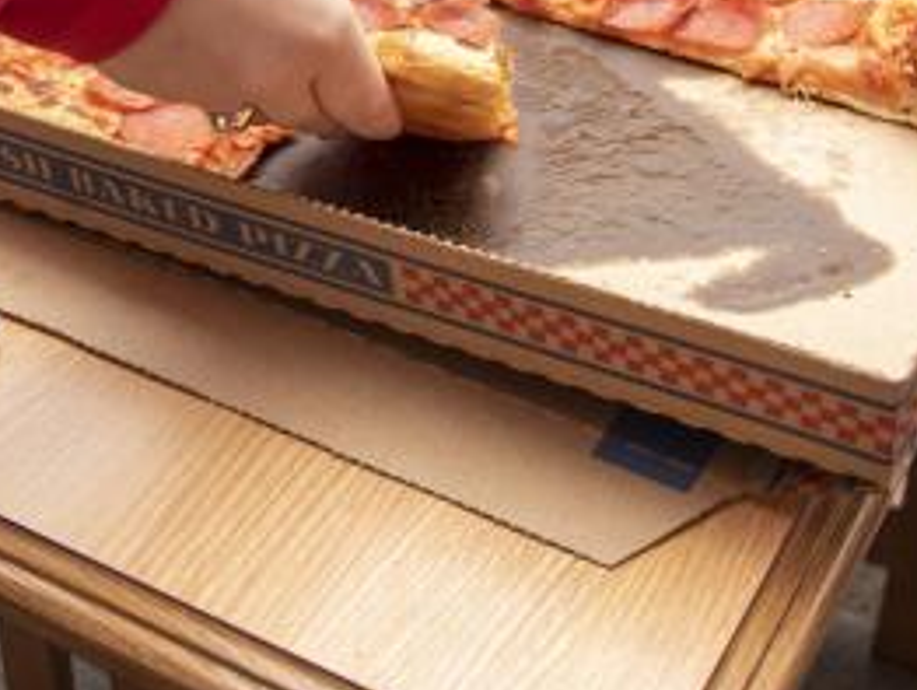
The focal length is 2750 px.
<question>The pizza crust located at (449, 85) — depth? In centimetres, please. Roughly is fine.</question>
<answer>94 cm</answer>
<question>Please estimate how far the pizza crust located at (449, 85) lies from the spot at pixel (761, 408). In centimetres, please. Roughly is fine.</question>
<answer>17 cm</answer>
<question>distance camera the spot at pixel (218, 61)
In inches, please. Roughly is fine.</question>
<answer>33 in</answer>
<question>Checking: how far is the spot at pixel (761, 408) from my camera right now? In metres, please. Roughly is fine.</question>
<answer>0.84 m</answer>
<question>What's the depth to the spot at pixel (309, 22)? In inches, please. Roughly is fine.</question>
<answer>34 in</answer>
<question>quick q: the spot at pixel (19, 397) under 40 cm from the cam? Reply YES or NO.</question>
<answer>NO</answer>
